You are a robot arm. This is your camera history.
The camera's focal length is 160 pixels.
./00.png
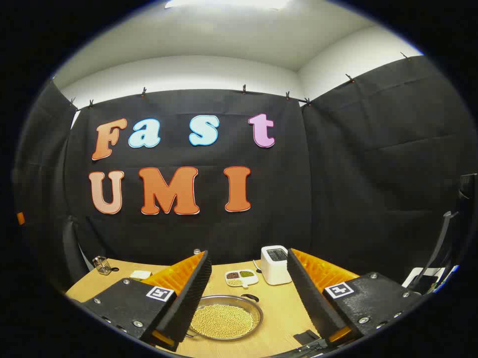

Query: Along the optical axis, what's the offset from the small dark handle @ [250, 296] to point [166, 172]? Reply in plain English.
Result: Close to 355 mm.
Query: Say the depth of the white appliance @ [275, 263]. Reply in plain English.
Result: About 552 mm from the camera.
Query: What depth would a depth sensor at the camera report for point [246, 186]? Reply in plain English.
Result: 931 mm.
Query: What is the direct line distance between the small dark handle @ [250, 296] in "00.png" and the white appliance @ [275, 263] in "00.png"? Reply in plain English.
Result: Looks like 194 mm.
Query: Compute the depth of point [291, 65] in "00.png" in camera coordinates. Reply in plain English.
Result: Somewhere near 1473 mm.
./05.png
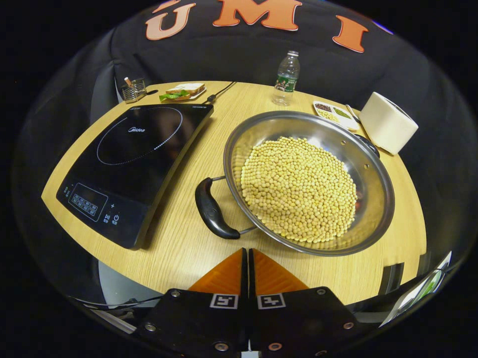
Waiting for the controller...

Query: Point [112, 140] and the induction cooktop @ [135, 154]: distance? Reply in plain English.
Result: Around 101 mm, point to point.
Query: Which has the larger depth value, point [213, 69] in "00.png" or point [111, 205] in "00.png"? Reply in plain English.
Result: My answer is point [213, 69] in "00.png".
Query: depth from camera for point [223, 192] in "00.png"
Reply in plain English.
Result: Roughly 899 mm from the viewpoint.
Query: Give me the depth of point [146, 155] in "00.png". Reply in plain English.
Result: 813 mm, roughly.
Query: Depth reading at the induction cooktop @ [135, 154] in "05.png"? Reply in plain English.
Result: The induction cooktop @ [135, 154] in "05.png" sits about 223 mm away.
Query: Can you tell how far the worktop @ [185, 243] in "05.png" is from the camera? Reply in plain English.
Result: 190 mm from the camera.
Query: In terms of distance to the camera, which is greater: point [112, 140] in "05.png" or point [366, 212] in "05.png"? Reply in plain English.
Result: Point [112, 140] in "05.png" is the more distant one.
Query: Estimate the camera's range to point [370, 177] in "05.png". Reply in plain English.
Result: Depth: 210 mm.
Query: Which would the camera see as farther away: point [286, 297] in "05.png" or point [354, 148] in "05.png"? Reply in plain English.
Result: Point [354, 148] in "05.png" is deeper.
